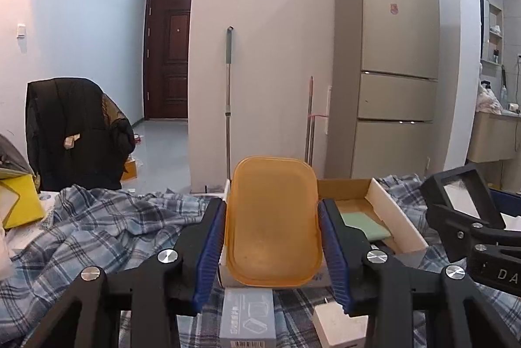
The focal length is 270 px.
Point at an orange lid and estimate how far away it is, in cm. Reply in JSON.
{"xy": [273, 236], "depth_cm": 9.6}
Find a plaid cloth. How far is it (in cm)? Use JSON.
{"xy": [110, 230], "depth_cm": 29.1}
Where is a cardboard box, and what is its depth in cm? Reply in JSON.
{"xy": [366, 196], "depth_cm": 43.6}
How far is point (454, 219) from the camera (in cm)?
14.4
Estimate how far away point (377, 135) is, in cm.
138.6
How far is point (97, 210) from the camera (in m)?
0.326
